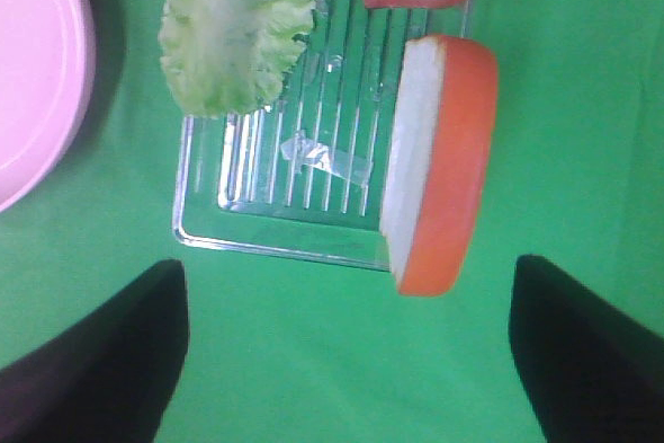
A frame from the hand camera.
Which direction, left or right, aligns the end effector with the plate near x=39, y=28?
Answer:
Left.
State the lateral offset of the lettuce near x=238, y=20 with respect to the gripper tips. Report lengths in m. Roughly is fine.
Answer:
0.05 metres to the left.
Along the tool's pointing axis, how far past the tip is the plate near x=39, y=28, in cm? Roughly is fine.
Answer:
Roughly 21 centimetres.
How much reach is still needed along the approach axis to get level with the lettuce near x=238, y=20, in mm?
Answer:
Roughly 211 millimetres.
